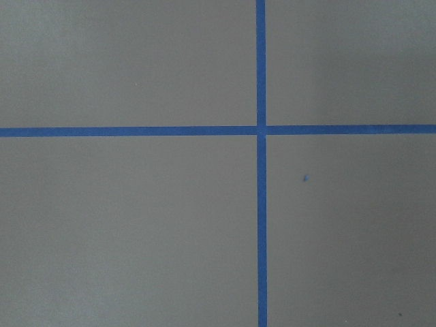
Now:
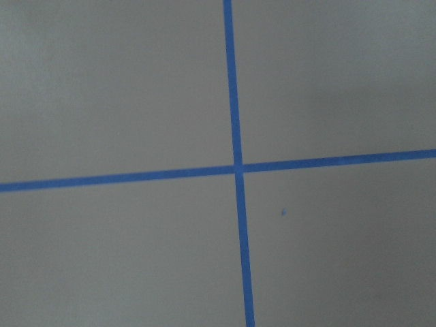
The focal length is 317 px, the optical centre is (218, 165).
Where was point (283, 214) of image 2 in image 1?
[303, 180]
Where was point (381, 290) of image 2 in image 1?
[397, 264]
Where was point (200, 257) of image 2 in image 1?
[215, 218]
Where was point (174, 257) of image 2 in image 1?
[188, 216]
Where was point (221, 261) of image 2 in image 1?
[236, 223]
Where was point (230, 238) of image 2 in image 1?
[248, 201]
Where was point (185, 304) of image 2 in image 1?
[197, 264]
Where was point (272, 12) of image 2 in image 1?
out of view
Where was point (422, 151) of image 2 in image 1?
out of view
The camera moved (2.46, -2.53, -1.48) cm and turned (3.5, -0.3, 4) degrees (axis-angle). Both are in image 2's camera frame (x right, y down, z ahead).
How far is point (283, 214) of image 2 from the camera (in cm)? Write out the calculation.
In image 1: (303, 180)
Lens distortion: small
Corrected for the turn = (303, 180) rotated by (-3.5, 0.3, -4) degrees = (307, 193)
Disparity in x = 307 - 283 = 24 px
Pixels from centre = 307 - 218 = 89 px
Depth = (focal length · move right - pixels from centre · move ahead) / disparity = (317 · 2.46 - 89 · (-1.48)) / 24 = (779.82 - (-131.72)) / 24 = 911.54 / 24 = 38.0 cm
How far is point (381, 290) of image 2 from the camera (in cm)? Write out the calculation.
In image 1: (397, 264)
Lens distortion: small
Corrected for the turn = (397, 264) rotated by (-3.5, 0.3, -4) degrees = (410, 273)
Disparity in x = 410 - 381 = 29 px
Pixels from centre = 410 - 218 = 192 px
Depth = (focal length · move right - pixels from centre · move ahead) / disparity = (317 · 2.46 - 192 · (-1.48)) / 29 = (779.82 - (-284.16)) / 29 = 1063.98 / 29 = 36.7 cm
